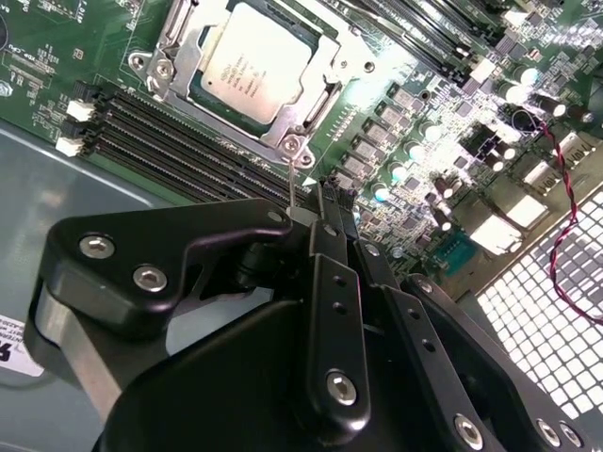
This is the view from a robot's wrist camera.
Input: Distance between the cpu cover at (322, 103) and the spot at (119, 221) please
Tell me briefly.
Output: approx 12.7 centimeters
Input: Please report the distance between the lens and the spot at (232, 25). Answer in a sentence.
Output: It's about 16.2 centimeters away.
Input: in the picture how much farther away the spot at (248, 121) is than the spot at (133, 414)
Tell me briefly.
Output: by 13.4 centimeters
